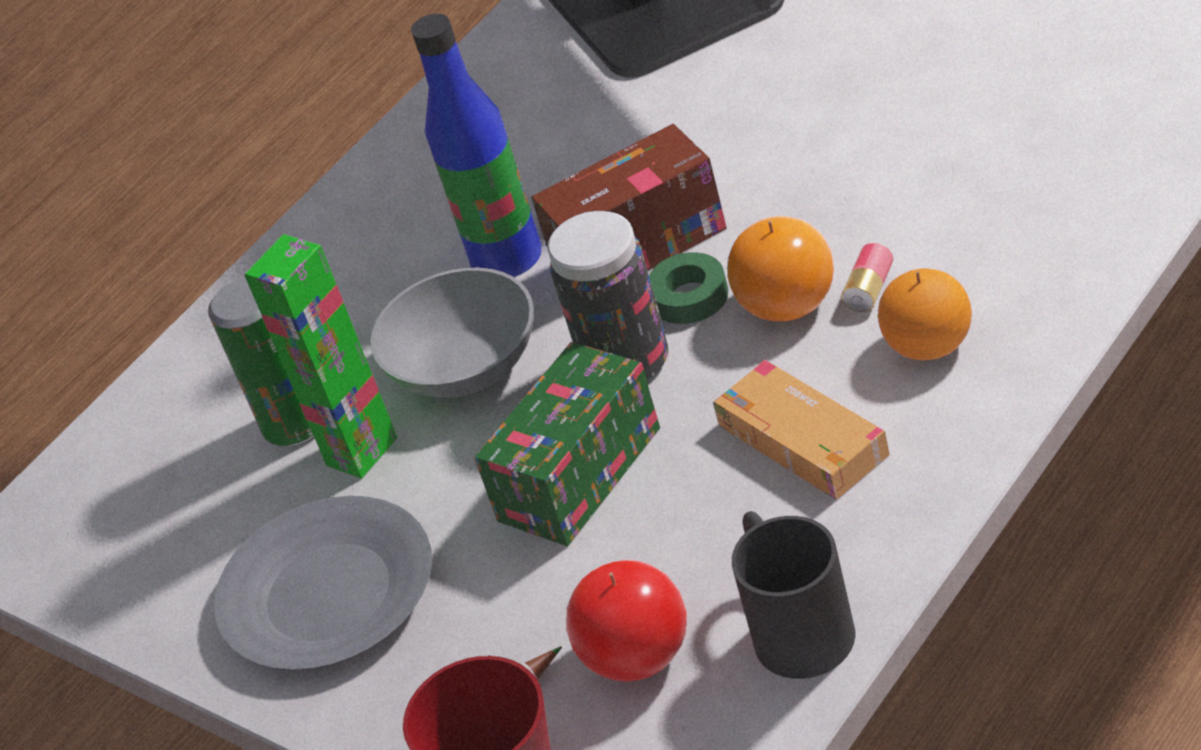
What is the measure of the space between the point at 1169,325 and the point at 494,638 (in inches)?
48.94

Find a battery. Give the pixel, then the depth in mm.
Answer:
[867,277], 1798 mm

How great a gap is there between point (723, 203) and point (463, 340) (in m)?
0.240

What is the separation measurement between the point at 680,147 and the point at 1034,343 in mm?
323

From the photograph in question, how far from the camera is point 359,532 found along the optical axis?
68.80 inches

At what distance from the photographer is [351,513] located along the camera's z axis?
1756 mm

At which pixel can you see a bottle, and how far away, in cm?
(474,157), 184.3 cm

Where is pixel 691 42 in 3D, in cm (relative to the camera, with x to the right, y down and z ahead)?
(7.9, -28.7, 208.3)

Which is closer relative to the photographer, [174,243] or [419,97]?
[419,97]

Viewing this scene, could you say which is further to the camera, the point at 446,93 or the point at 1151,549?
the point at 1151,549

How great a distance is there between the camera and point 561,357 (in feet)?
5.719

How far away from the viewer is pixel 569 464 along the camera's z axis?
167.6cm

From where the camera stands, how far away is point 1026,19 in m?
2.021

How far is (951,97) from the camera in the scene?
1.968 metres

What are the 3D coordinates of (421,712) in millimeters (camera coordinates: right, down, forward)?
(-112, 212, 1518)

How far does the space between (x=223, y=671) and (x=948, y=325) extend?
0.567m

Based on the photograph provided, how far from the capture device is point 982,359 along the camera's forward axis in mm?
1746

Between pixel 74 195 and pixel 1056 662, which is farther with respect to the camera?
pixel 74 195

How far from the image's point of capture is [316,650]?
5.481ft
